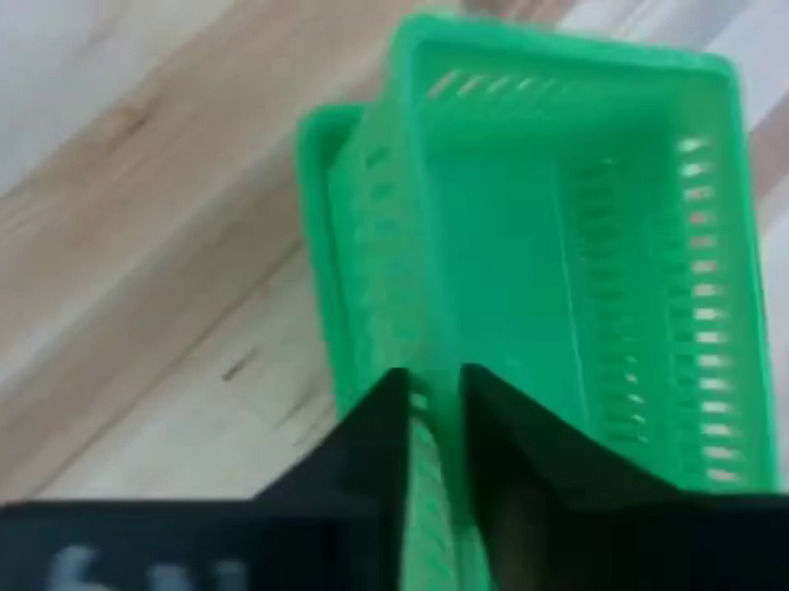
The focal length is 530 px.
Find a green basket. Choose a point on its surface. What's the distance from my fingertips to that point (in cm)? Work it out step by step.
Where the fingertips would meet: pixel (430, 387), depth ≈ 10.9 cm
Green basket: pixel (526, 194), depth ≈ 19.5 cm
Forward = object depth − fingertip depth = 19.5 − 10.9 = 8.6 cm
Right of the fingertips ≈ 4.4 cm
Down from the fingertips ≈ -5.7 cm
Straight-line distance = √(forward² + right² + down²) = √(8.6² + 4.4² + (-5.7)²) = 11.2 cm
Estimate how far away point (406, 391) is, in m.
0.091
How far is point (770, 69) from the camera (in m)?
0.267
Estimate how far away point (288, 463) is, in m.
0.208
